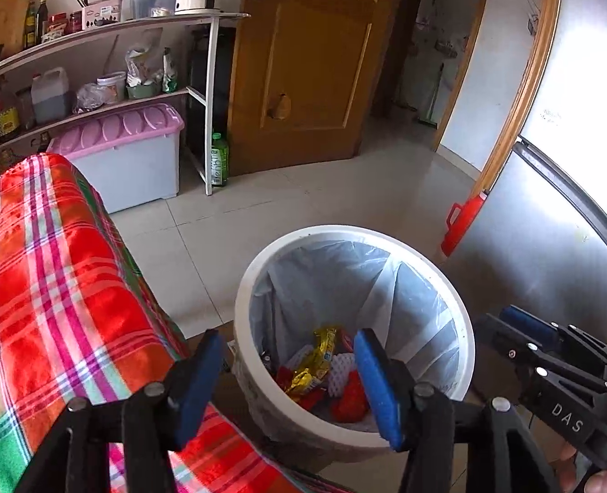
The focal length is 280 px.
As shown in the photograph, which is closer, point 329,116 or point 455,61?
point 329,116

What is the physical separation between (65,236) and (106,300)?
9.0 cm

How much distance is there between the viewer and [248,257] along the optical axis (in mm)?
898

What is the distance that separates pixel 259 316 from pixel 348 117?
1.356 metres

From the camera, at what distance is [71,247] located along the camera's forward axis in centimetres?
17.2

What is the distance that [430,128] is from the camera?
292.7cm

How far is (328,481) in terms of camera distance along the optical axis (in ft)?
0.654

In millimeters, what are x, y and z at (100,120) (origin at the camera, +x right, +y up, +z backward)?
(-803, 529, -824)

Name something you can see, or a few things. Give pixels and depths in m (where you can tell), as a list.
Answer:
- white bin (464,313): 0.263 m
- shelf rack (110,100): 0.790 m
- red container (462,223)
- checked tablecloth (42,268)
- pink-lidded storage box (132,164): 0.818 m
- yellow wrapper (319,354): 0.330 m

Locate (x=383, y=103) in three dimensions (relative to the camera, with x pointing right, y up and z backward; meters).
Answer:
(0.817, 1.451, -2.490)

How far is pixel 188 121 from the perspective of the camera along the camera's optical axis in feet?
3.695

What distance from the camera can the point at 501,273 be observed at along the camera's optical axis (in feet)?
1.781

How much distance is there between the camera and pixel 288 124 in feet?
3.926

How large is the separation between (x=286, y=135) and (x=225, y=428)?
1268 mm

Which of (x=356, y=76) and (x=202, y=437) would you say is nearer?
(x=202, y=437)

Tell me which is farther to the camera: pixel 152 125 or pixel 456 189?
pixel 456 189

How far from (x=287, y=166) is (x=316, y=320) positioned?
112.3 centimetres

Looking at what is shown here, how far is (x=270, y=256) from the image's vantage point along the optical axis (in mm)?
273
